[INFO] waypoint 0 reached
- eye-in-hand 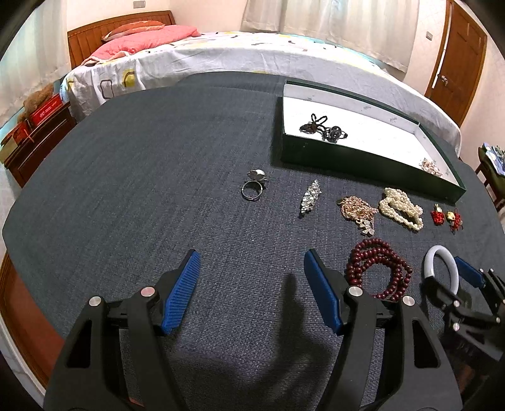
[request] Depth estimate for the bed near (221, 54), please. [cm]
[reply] I'd estimate 49.0 centimeters.
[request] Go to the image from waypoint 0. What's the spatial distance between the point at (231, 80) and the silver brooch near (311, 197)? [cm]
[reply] The distance is about 40.1 centimeters.
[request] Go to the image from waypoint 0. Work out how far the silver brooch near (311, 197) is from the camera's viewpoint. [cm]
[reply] Somewhere near 17.1 centimeters.
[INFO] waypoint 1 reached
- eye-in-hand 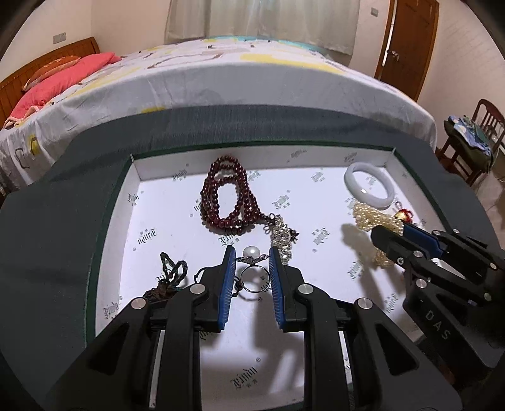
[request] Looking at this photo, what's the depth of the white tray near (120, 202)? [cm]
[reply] Around 14.2 centimeters.
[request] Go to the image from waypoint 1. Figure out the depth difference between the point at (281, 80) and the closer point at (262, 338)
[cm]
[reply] Just about 23.6 centimeters.
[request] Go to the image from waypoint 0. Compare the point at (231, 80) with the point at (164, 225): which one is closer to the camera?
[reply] Closer: the point at (164, 225)
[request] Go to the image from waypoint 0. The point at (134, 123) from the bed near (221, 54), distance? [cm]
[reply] I'd say 43.1 centimeters.
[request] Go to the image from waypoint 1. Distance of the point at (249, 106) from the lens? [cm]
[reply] Close to 34.6 centimeters.
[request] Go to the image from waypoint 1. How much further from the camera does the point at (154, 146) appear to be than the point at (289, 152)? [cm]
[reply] That's about 5.2 centimeters.
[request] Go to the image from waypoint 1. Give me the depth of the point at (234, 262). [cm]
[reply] 11.3 centimeters, roughly.
